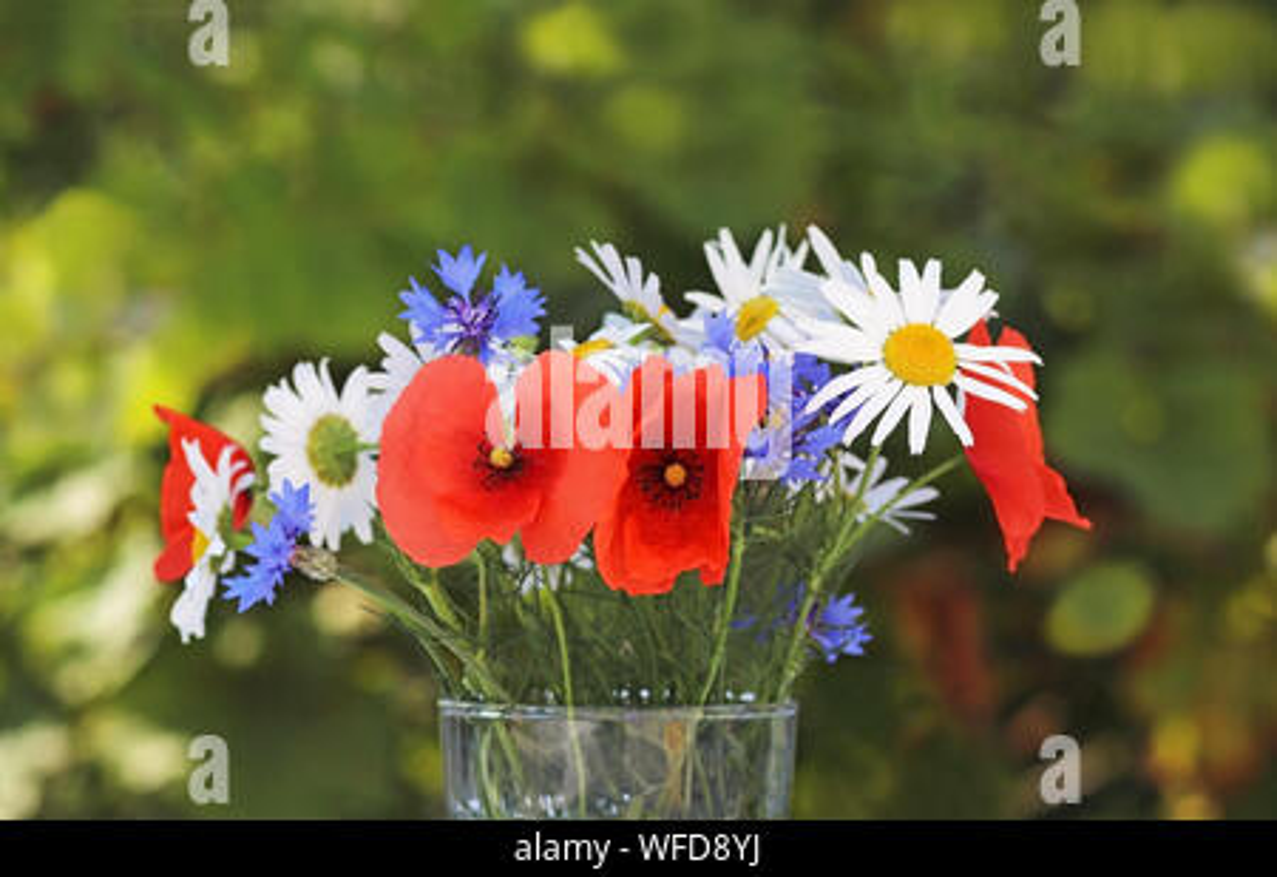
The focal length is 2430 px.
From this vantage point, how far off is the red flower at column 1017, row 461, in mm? Roughly 594 millimetres.
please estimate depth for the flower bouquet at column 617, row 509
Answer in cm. Roughly 56.4 centimetres.
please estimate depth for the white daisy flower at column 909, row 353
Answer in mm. Roughly 571 millimetres.
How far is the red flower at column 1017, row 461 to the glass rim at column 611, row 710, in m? Roughly 0.116 metres.
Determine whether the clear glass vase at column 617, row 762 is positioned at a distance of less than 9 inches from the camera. No.
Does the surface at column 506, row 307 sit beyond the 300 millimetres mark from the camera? Yes.
